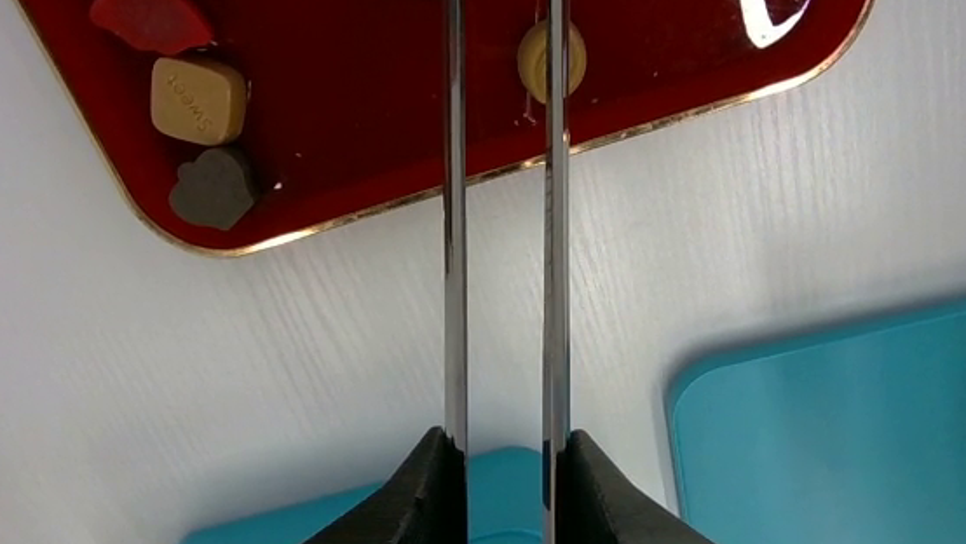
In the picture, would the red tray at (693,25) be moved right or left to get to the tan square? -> Left.
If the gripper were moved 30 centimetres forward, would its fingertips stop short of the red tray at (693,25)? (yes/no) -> No.
